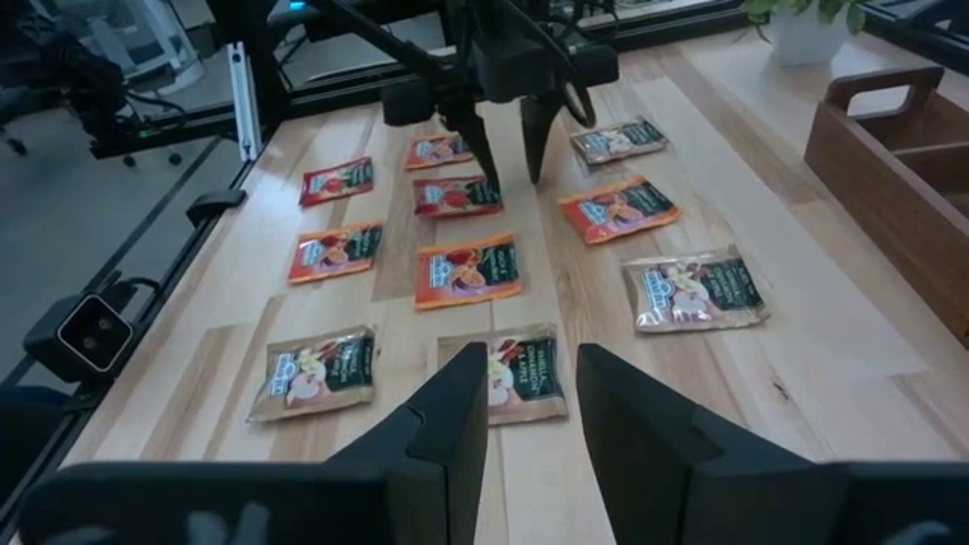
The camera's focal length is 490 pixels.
If a robot correctly reported which side of the red strawberry sachet at x=344, y=180 the potted plant is on, what did it report, left or right?
(A) right
(B) left
(A)
If someone pokes the left side of the red strawberry sachet at x=344, y=180 from the camera's perspective, does it slide farther or closer with respect to the potted plant?
(A) closer
(B) farther
(A)
Measuring in pixels up from the bottom edge of the photo, is the potted plant at a lesser height than the red strawberry sachet at x=344, y=180?
(A) yes
(B) no
(B)
Picture a shutter sliding down over the image from the top. Which gets covered first: the potted plant or the red strawberry sachet at x=344, y=180?
(A) the potted plant
(B) the red strawberry sachet
(A)
